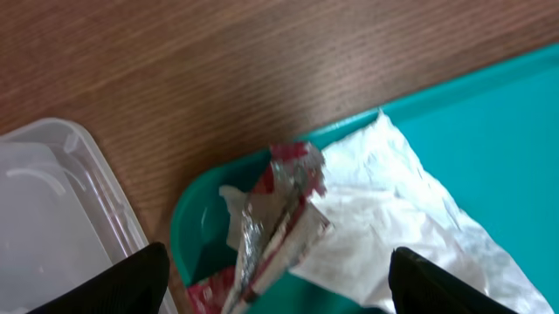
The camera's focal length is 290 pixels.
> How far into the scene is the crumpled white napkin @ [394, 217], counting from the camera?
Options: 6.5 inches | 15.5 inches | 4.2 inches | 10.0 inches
6.5 inches
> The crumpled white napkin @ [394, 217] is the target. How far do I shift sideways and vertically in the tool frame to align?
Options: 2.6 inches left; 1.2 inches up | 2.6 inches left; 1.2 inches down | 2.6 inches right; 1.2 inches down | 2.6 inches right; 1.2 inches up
2.6 inches right; 1.2 inches down
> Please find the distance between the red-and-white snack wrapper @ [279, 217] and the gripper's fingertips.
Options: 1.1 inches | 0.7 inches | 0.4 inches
1.1 inches
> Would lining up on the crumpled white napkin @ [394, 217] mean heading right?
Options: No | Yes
Yes
